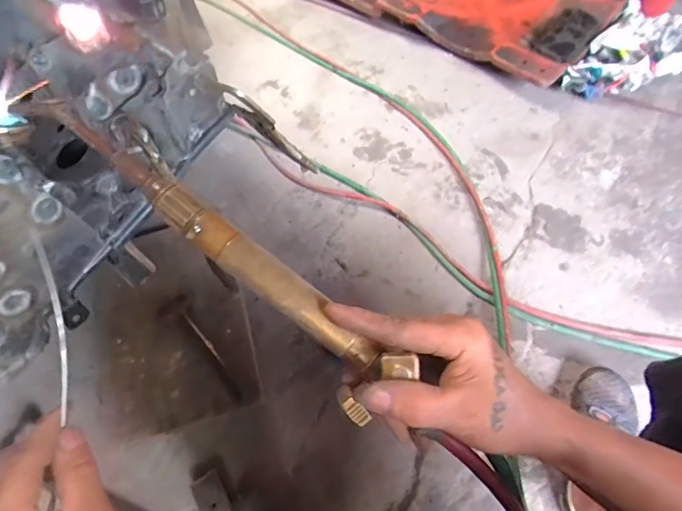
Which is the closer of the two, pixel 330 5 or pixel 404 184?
pixel 404 184

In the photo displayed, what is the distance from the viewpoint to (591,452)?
0.960ft

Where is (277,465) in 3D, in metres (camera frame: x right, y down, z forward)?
(-0.112, 0.374, 0.819)

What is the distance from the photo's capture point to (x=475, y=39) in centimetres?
122.3

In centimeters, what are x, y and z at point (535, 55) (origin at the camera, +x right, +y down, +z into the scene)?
(48.3, -49.8, 113.9)

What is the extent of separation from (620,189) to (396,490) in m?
0.808

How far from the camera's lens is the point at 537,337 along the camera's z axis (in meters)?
0.878

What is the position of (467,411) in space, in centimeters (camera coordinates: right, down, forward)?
(7.6, 9.3, 27.5)

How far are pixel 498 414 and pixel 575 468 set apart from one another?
0.079m

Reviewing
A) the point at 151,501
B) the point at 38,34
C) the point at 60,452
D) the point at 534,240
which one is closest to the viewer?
the point at 60,452

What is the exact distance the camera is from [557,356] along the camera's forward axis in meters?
0.864

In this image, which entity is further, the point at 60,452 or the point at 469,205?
the point at 469,205

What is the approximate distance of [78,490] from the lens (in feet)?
0.940

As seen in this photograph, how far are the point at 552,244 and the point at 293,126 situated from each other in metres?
0.697

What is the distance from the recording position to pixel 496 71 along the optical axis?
1.197 metres

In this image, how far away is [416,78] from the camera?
1.269m

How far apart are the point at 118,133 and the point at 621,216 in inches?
40.09

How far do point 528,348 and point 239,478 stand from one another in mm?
579

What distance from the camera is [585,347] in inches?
34.45

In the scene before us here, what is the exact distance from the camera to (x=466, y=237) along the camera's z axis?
1.009 metres

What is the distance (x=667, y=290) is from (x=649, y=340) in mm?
145

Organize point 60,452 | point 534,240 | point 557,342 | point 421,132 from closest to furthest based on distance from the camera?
point 60,452, point 557,342, point 534,240, point 421,132

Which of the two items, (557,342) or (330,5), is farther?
(330,5)
